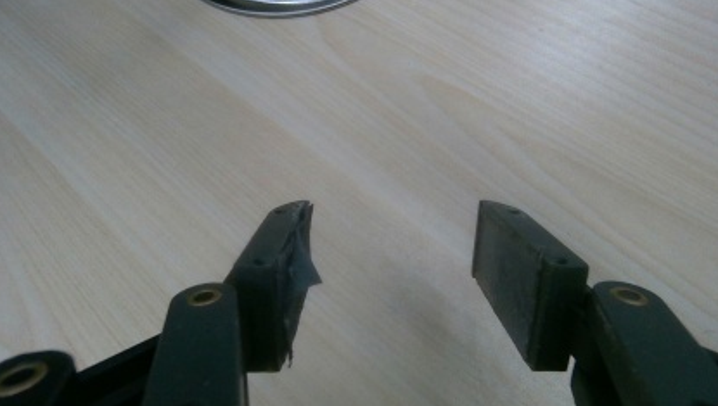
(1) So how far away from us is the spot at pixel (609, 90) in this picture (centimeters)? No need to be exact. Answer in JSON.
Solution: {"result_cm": 18}
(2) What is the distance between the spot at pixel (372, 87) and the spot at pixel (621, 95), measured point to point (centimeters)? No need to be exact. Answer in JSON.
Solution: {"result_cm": 12}
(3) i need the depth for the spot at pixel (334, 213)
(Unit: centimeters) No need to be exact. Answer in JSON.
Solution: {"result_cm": 16}
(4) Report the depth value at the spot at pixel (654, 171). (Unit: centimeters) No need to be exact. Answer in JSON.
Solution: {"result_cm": 17}
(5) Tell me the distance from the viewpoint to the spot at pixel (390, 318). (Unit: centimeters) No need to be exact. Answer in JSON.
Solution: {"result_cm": 15}
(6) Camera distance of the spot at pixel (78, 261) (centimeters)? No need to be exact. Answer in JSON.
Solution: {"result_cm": 16}
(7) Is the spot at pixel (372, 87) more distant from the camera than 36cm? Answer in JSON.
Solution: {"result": false}
